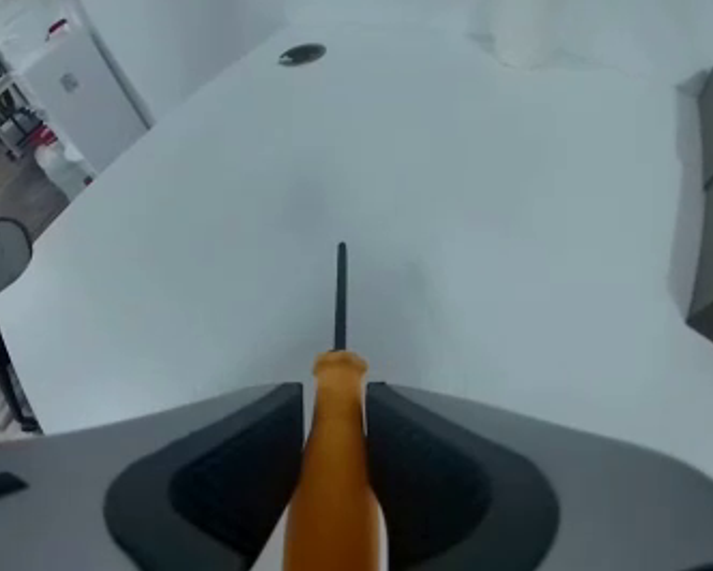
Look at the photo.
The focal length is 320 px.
[request] Estimate how far from the lens the small dark disc is. No need to be exact.
[reply] 15 inches.
[request] Figure out whether the point at 110,41 or the point at 473,13 is nearer the camera.
[reply] The point at 473,13.
